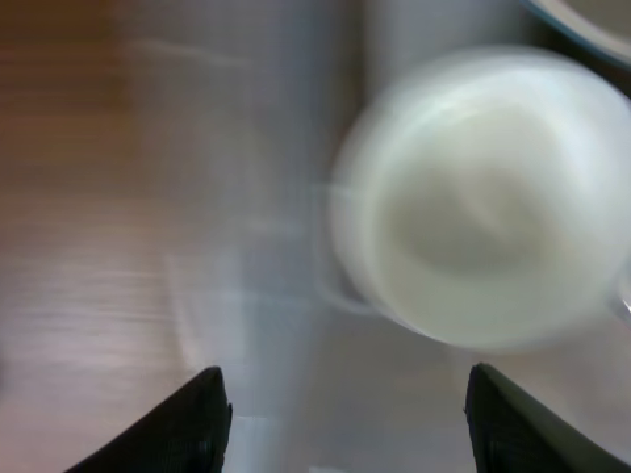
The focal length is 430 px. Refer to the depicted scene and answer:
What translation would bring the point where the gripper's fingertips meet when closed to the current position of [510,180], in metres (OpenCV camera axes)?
(0.088, -0.061, 0.105)

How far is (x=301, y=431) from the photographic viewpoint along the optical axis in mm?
297

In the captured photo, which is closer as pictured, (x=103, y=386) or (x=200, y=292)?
(x=200, y=292)

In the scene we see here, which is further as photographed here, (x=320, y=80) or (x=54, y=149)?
(x=54, y=149)

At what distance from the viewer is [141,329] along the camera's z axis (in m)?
0.285

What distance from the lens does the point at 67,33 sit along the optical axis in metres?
0.223

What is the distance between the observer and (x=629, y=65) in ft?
0.611

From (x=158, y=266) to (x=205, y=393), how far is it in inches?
7.75

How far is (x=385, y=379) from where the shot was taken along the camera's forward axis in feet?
0.889

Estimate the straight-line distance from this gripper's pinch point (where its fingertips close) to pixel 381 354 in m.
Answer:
0.178

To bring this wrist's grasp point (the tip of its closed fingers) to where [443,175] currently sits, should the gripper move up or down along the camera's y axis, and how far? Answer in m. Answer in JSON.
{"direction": "up", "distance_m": 0.065}

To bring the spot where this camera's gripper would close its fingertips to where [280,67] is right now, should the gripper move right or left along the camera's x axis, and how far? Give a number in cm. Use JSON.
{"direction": "left", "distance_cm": 2.4}

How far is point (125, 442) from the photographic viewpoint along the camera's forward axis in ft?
0.214

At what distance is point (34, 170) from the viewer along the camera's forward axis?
255mm

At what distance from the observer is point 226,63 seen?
0.709 feet

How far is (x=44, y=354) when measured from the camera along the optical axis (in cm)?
30.5

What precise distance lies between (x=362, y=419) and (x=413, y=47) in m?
0.231

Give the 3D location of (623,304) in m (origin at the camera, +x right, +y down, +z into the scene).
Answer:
(0.176, 0.039, 0.228)

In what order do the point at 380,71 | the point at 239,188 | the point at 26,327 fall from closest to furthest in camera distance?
1. the point at 380,71
2. the point at 239,188
3. the point at 26,327

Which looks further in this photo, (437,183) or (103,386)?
(103,386)

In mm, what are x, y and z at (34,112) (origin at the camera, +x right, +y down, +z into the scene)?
(-150, -67, 242)

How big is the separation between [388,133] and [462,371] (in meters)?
0.154

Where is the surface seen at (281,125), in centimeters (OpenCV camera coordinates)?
(-1.7, -5.7, 22.3)

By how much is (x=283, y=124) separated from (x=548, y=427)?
19.0 cm

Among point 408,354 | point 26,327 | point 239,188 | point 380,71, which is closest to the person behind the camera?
point 380,71

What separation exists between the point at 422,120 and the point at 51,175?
0.684 ft

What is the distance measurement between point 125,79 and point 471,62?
0.174 meters
